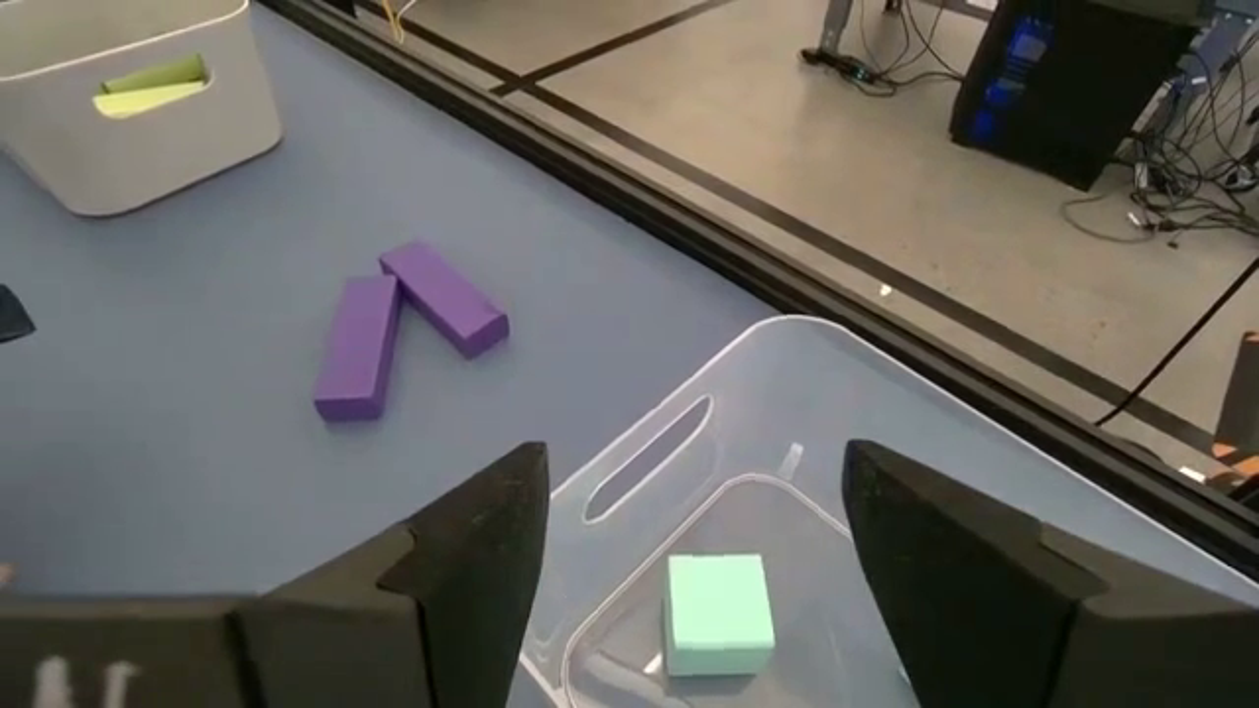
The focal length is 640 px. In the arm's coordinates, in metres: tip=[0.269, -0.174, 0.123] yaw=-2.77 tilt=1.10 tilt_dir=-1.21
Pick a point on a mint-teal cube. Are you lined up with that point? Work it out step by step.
Mint-teal cube: pixel (713, 608)
Where the gripper would land if lowered straight down: (654, 684)
Gap right in the image ≈ 0.017 m
Gap up in the image ≈ 0.013 m
Image right, in the arm's axes = (cos(yaw), sin(yaw)) = (cos(-2.77), sin(-2.77)) = (-0.932, -0.363)
Image up, in the arm's axes = (-sin(yaw), cos(yaw)) = (0.363, -0.932)
Move = gap right × image right + gap up × image up = 0.017 × (-0.932, -0.363) + 0.013 × (0.363, -0.932) = (-0.011, -0.018) m
Goal = tip + move = (0.269, -0.174) + (-0.011, -0.018) = (0.258, -0.192) m
Length of the move = √((-0.011)² + (-0.018)²) = 0.021 m
Lined up (within 0.02 m)? 0.021 ≥ 0.02, so no
